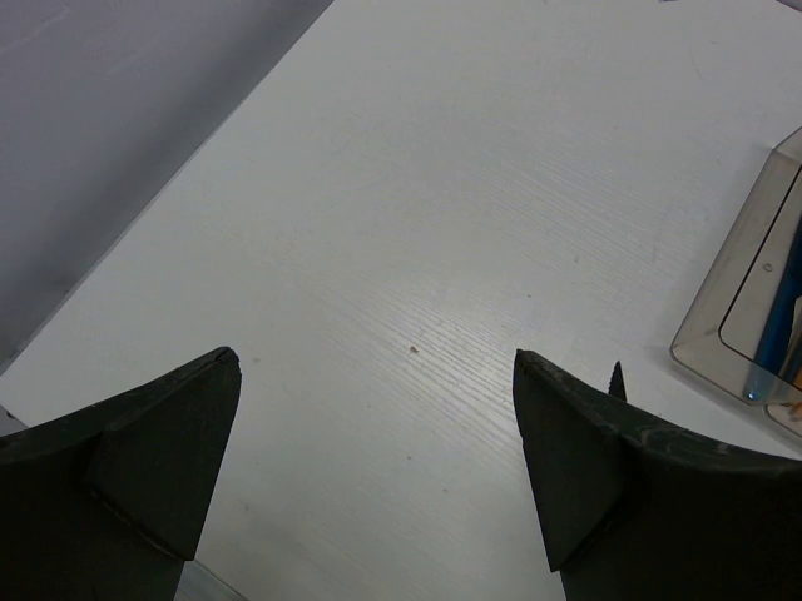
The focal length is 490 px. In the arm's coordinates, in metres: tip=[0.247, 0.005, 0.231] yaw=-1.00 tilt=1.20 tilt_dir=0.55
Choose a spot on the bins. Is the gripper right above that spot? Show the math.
Bins: at (738, 313)
Spot straight below the gripper: (370, 423)
Gap right in the picture: about 0.290 m
Gap up in the picture: about 0.086 m
Picture right, in the arm's axes = (cos(yaw), sin(yaw)) = (cos(-1.00), sin(-1.00)) = (0.540, -0.841)
Picture up, in the arm's axes = (-sin(yaw), cos(yaw)) = (0.841, 0.540)
Move = gap right * picture right + gap up * picture up = 0.290 * (0.540, -0.841) + 0.086 * (0.841, 0.540) = (0.229, -0.197) m
Goal = tip + move = (0.247, 0.005) + (0.229, -0.197) = (0.476, -0.192) m
Length of the move = sqrt(0.229^2 + (-0.197)^2) = 0.302 m
Lined up (within 0.02 m)? 0.302 >= 0.02, so no
